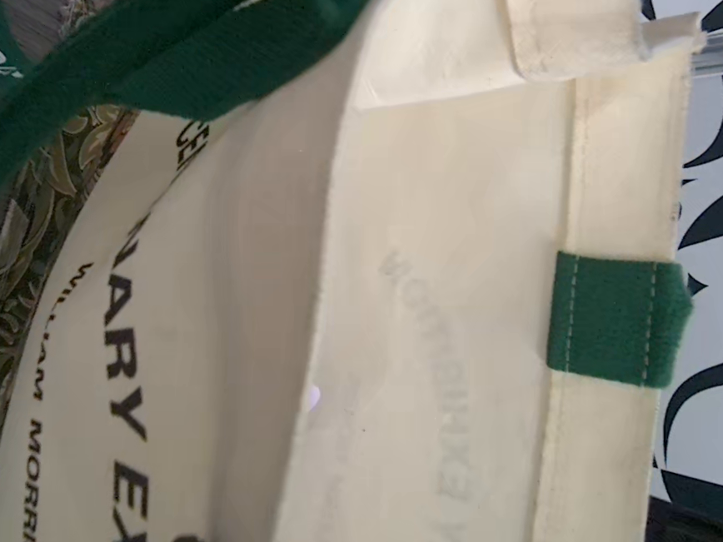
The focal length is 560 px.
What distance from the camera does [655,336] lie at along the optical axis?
0.222m

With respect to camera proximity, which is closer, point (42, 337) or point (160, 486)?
point (160, 486)

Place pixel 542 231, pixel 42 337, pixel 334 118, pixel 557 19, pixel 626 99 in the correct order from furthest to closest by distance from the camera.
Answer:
pixel 542 231 > pixel 626 99 > pixel 557 19 > pixel 42 337 > pixel 334 118

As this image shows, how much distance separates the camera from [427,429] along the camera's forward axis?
0.240m

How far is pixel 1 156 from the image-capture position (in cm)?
8.6

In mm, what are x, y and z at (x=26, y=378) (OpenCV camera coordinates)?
(-83, 26, 124)

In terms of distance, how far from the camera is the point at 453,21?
0.179 meters

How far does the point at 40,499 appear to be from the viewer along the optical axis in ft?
0.363

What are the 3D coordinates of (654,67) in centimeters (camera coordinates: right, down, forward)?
(8.6, -6.0, 20.5)

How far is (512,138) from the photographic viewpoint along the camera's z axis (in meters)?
0.224

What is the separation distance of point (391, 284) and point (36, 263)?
0.157m

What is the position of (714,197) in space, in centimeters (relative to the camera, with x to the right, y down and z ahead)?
(40.0, -8.3, 81.0)

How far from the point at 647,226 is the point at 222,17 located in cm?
17.7

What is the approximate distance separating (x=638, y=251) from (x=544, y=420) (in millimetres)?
65

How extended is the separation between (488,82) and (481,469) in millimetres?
134

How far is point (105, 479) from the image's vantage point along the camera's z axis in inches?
3.93

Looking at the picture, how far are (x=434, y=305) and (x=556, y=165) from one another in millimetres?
64

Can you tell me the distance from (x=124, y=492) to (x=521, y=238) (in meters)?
0.176

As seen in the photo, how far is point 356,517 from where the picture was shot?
23.5 centimetres

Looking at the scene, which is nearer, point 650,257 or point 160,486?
point 160,486

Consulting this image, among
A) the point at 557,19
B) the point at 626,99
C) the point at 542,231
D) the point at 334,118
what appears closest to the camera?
the point at 334,118

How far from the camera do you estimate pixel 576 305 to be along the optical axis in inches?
9.02

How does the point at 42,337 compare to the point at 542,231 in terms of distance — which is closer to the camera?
the point at 42,337
